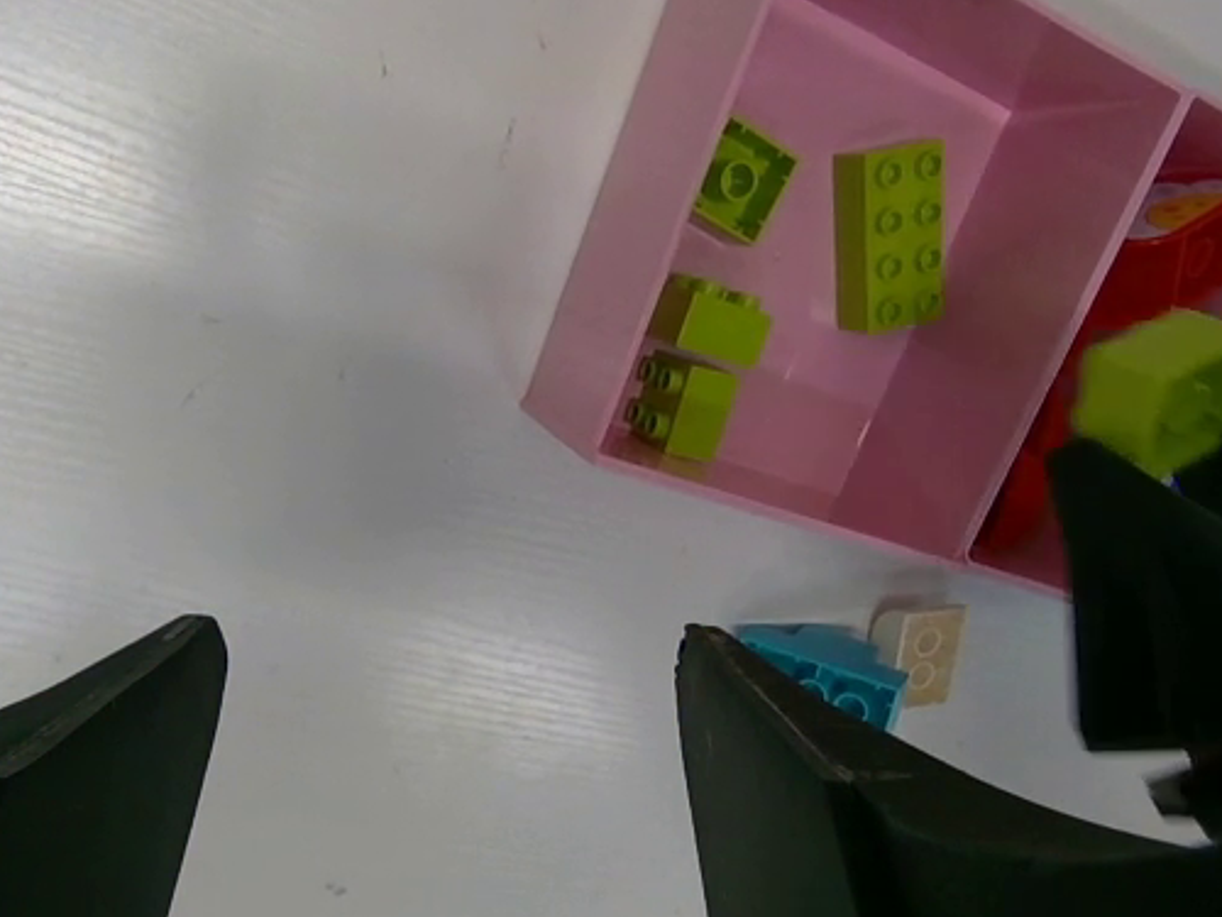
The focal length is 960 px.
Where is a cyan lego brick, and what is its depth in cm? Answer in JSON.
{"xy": [837, 666], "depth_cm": 37.9}
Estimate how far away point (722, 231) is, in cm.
33.4
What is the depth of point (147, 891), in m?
0.118
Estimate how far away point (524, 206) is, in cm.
32.5
